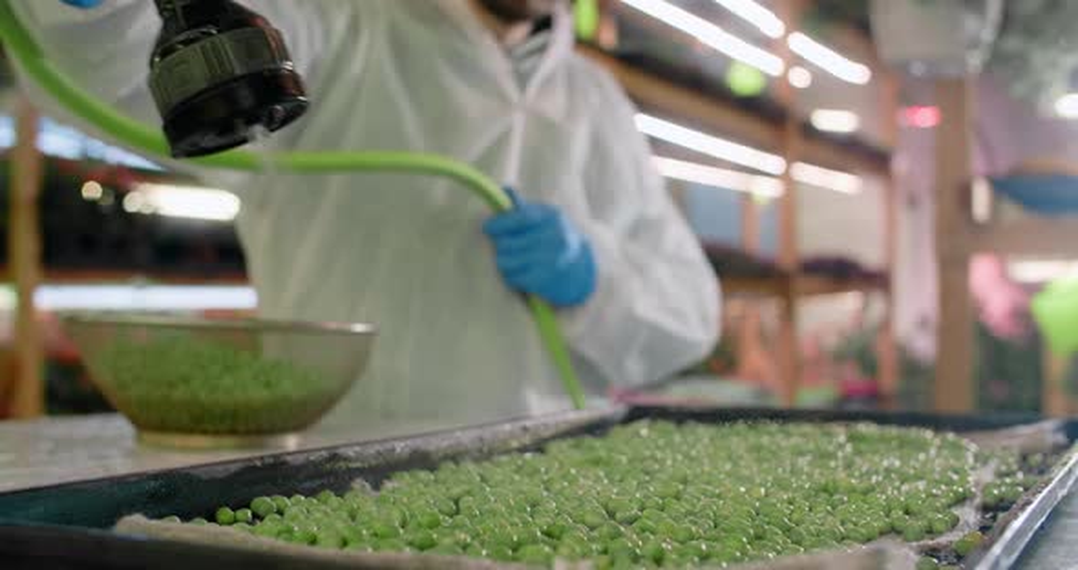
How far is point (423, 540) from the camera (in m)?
0.784
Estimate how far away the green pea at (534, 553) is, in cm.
74.3
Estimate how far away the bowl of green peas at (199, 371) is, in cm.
128.4
